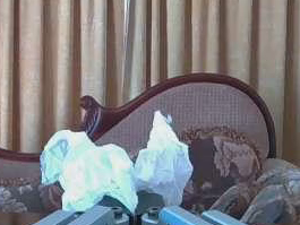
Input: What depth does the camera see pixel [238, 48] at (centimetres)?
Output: Measured from the camera, pixel [238, 48] is 253.9 centimetres away.
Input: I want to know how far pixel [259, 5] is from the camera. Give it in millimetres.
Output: From the viewpoint of this photo, pixel [259, 5] is 2526 millimetres away.
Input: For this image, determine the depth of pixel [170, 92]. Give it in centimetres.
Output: The camera sees pixel [170, 92] at a depth of 196.7 centimetres.
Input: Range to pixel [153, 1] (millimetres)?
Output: Measured from the camera, pixel [153, 1] is 2489 millimetres away.
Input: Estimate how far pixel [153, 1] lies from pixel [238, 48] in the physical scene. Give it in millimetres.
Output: From pixel [238, 48] to pixel [153, 1] it is 547 millimetres.
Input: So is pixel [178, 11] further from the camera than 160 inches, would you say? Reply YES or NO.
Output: NO
